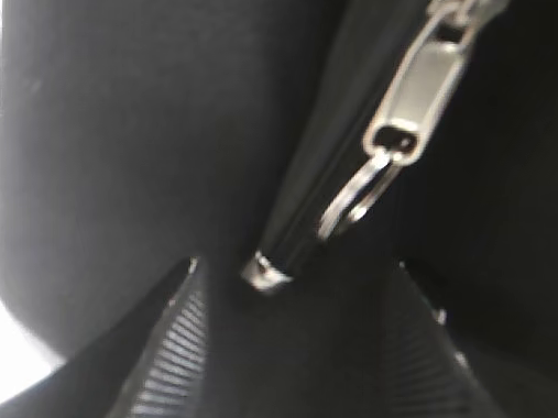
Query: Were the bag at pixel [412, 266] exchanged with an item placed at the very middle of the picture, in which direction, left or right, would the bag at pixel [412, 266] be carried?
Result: left
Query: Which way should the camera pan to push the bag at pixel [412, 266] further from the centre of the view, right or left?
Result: left
